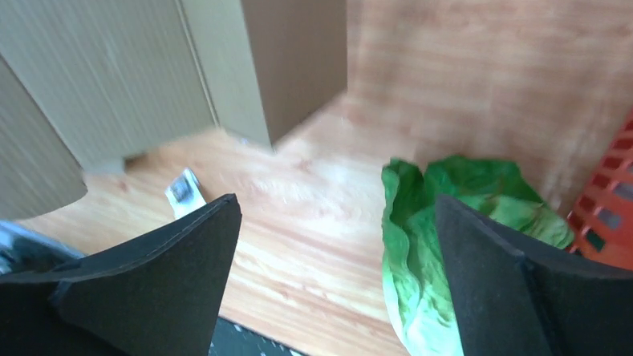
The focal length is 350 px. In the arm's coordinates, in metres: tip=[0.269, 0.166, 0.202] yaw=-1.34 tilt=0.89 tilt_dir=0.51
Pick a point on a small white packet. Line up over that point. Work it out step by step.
Small white packet: at (183, 193)
Going straight down, the gripper lands at: (380, 179)
Gap right in the picture ≈ -0.251 m
Gap up in the picture ≈ -0.029 m
Picture right, in the arm's axes = (cos(yaw), sin(yaw)) = (cos(-1.34), sin(-1.34)) = (0.229, -0.973)
Picture up, in the arm's axes = (-sin(yaw), cos(yaw)) = (0.973, 0.229)
Move = gap right × picture right + gap up × picture up = -0.251 × (0.229, -0.973) + (-0.029) × (0.973, 0.229) = (-0.086, 0.238) m
New position = tip + move = (0.269, 0.166) + (-0.086, 0.238) = (0.183, 0.404) m
Length of the move = √((-0.086)² + 0.238²) = 0.253 m
Already lined up (within 0.02 m)? 0.253 ≥ 0.02, so no
